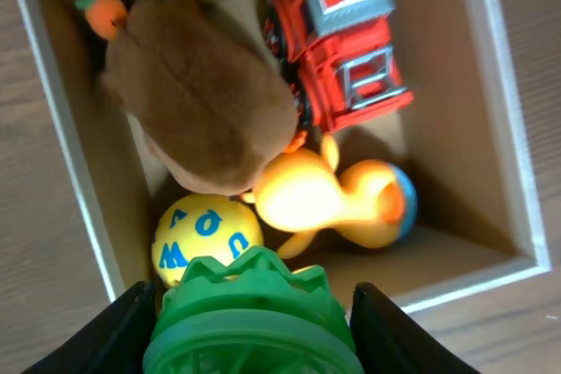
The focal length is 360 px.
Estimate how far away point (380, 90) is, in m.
0.189
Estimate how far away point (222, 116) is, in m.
0.163
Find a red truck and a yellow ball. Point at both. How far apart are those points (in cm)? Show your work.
Red truck: at (326, 29), depth ≈ 17.6 cm
Yellow ball: at (208, 226), depth ≈ 19.1 cm
Gap across the image ≈ 11.5 cm
Depth gap = 19.1 - 17.6 = 1.5 cm
Distance = √(gap across the image² + depth gap²) = √(11.5² + 1.5²) = 11.6 cm
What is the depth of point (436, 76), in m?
0.191
